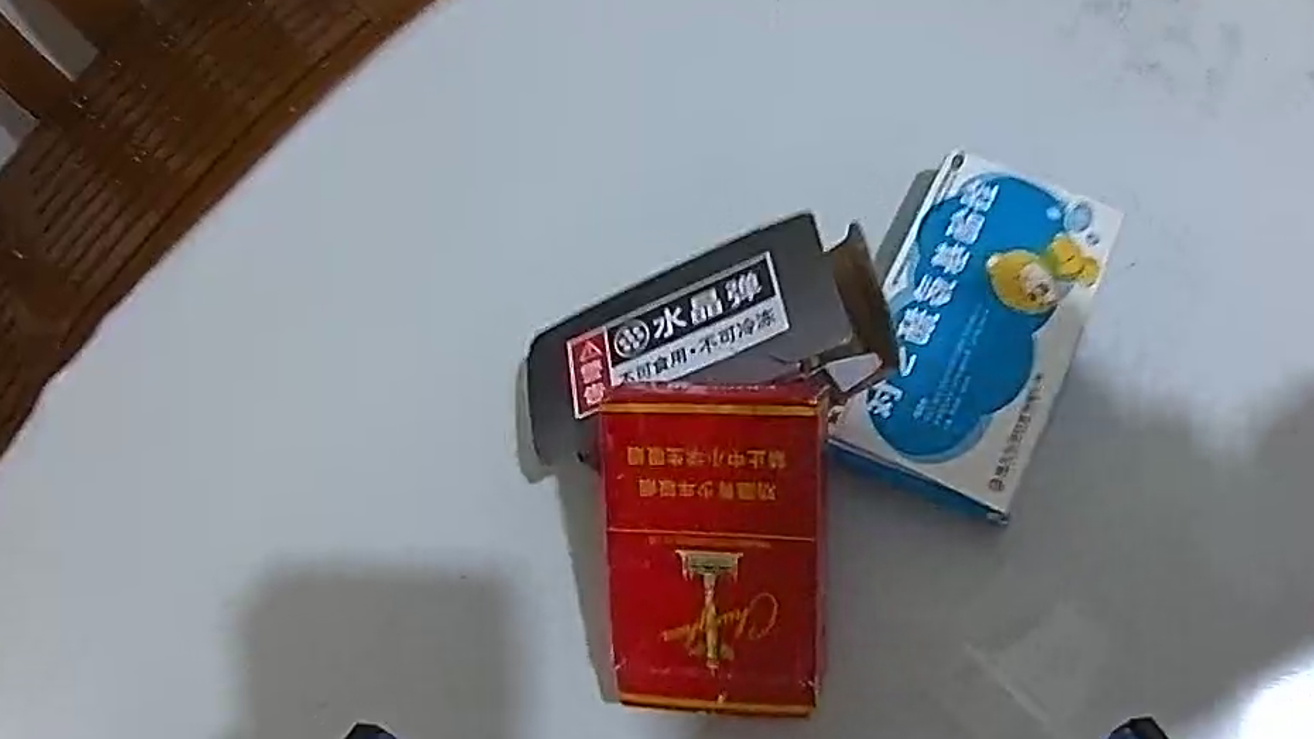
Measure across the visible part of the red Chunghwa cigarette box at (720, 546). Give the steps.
True size: about 5.5 cm
Opposite edges: (607, 544), (822, 549)
Size in the image = sqrt((822 - 607)^2 + (549 - 544)^2) = 215 px
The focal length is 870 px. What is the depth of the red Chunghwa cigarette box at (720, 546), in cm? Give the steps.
Depth = focal length * true size / size in the image = 870 * 5.5 / 215 = 22.3 cm
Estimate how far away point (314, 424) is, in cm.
29.6
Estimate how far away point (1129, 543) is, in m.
0.242
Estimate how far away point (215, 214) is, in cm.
33.6
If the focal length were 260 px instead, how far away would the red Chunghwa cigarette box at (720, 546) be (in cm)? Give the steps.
Depth = focal length * true size / size in the image = 260 * 5.5 / 215 = 6.7 cm
